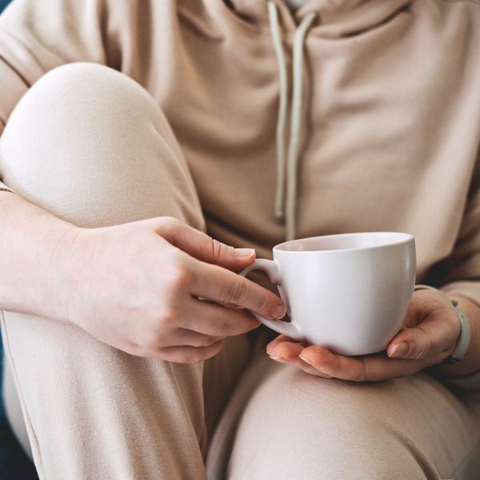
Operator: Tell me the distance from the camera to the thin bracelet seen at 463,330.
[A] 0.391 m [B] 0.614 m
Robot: [B] 0.614 m
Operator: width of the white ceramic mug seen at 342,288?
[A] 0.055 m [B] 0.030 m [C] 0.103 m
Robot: [C] 0.103 m
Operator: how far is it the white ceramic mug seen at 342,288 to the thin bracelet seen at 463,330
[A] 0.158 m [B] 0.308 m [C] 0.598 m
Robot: [A] 0.158 m
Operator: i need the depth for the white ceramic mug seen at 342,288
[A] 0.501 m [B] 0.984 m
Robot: [A] 0.501 m
